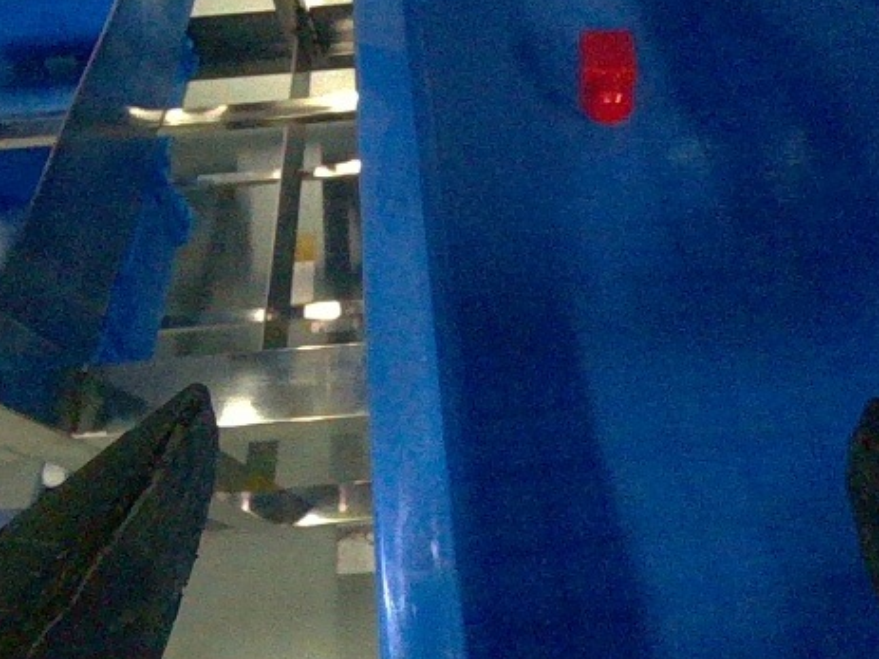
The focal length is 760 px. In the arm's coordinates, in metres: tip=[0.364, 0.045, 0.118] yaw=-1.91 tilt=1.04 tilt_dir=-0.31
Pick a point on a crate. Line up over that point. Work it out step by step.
Crate: at (412, 340)
Going straight down, the gripper lands at: (510, 583)
Offset right in the image ~ -0.026 m
Offset up in the image ~ 0.042 m
Image right, in the arm's axes = (cos(yaw), sin(yaw)) = (cos(-1.91), sin(-1.91)) = (-0.333, -0.943)
Image up, in the arm's axes = (-sin(yaw), cos(yaw)) = (0.943, -0.333)
Move = offset right * image right + offset up * image up = -0.026 * (-0.333, -0.943) + 0.042 * (0.943, -0.333) = (0.048, 0.011) m
New position = tip + move = (0.364, 0.045) + (0.048, 0.011) = (0.412, 0.056) m
Length of the move = sqrt(0.048**2 + 0.011**2) = 0.049 m
Lined up to begin with (within 0.02 m)? 0.049 >= 0.02, so no
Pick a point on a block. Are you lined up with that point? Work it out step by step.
Block: at (606, 78)
Going straight down, the gripper lands at: (510, 583)
Offset right in the image ~ 0.060 m
Offset up in the image ~ 0.278 m
Image right, in the arm's axes = (cos(yaw), sin(yaw)) = (cos(-1.91), sin(-1.91)) = (-0.333, -0.943)
Image up, in the arm's axes = (-sin(yaw), cos(yaw)) = (0.943, -0.333)
Move = offset right * image right + offset up * image up = 0.060 * (-0.333, -0.943) + 0.278 * (0.943, -0.333) = (0.242, -0.149) m
New position = tip + move = (0.364, 0.045) + (0.242, -0.149) = (0.606, -0.104) m
Length of the move = sqrt(0.242**2 + (-0.149)**2) = 0.284 m
Lined up (within 0.02 m)? 0.284 >= 0.02, so no
